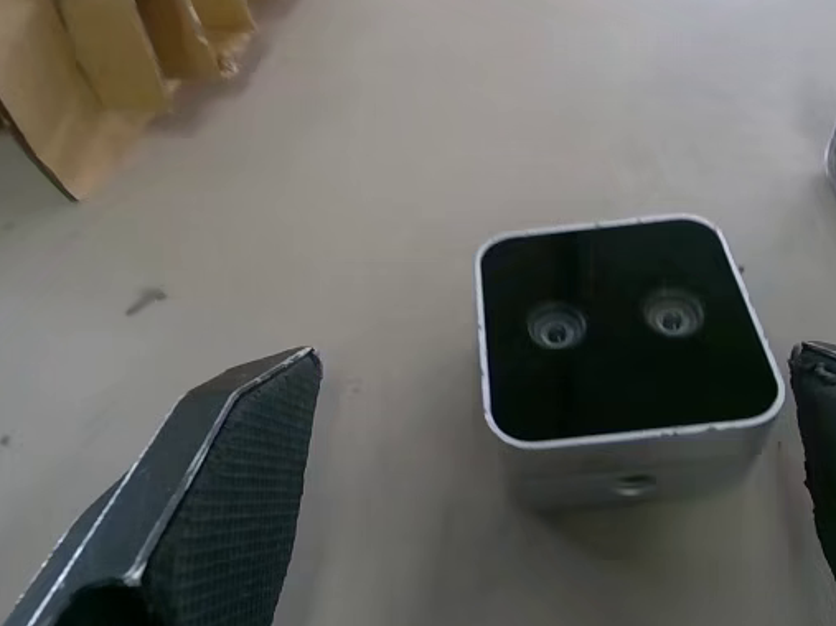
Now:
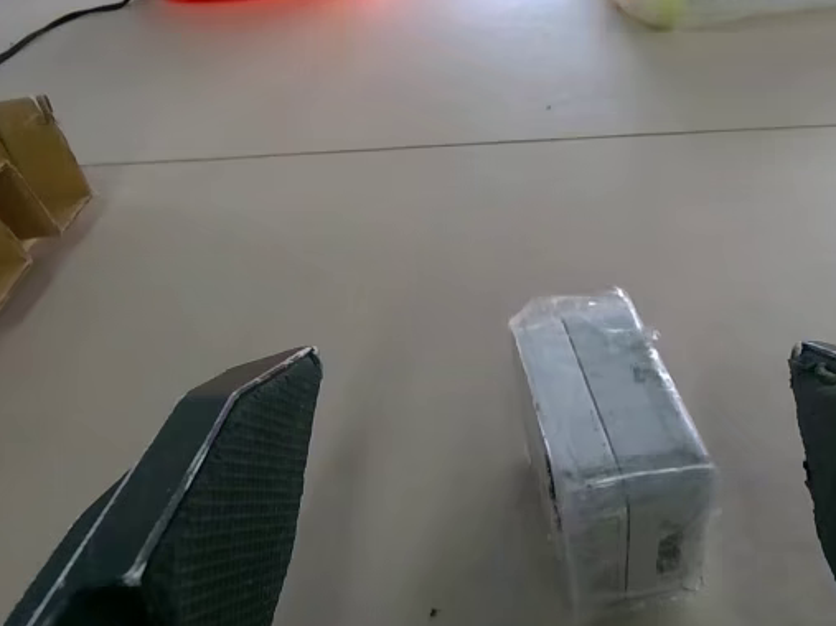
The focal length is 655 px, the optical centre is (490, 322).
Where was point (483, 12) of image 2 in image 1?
out of view
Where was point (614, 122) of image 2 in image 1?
out of view
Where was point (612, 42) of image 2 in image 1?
out of view
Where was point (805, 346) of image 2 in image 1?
on the gripper
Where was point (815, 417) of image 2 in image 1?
on the gripper
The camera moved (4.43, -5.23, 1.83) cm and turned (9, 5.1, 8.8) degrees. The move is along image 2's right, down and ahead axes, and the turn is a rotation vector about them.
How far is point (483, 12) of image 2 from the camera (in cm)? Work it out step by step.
Same point in image 1: out of view, so can't triangulate
Depth ≈ 35.5 cm
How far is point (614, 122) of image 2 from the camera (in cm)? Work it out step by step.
Same point in image 1: out of view, so can't triangulate
Depth ≈ 24.7 cm
